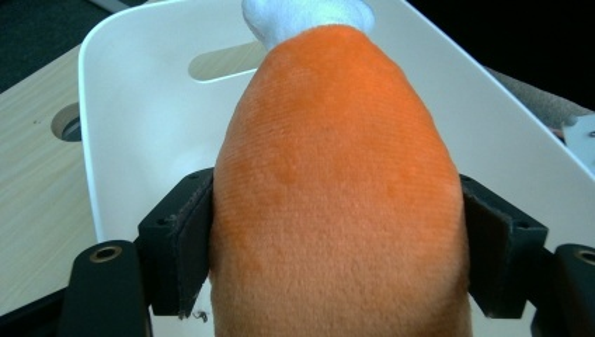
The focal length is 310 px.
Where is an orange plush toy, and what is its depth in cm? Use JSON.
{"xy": [337, 197], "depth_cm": 6.5}
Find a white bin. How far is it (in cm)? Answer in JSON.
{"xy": [142, 98], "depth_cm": 19.1}
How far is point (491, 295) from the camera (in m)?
0.070
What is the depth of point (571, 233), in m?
0.153
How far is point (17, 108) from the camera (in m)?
0.287
